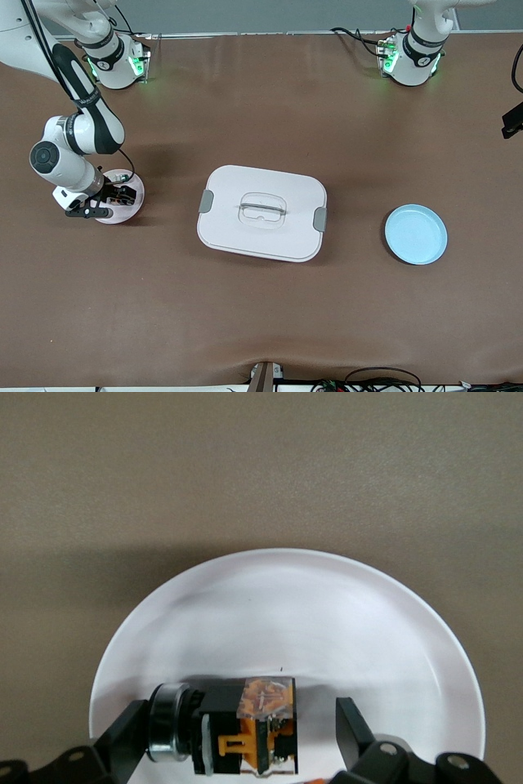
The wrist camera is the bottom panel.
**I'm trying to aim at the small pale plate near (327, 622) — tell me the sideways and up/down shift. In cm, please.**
right: 4.2, up: 4.5

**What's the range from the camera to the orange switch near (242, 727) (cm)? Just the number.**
13.1

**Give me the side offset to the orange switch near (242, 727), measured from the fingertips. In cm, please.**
right: 0.2

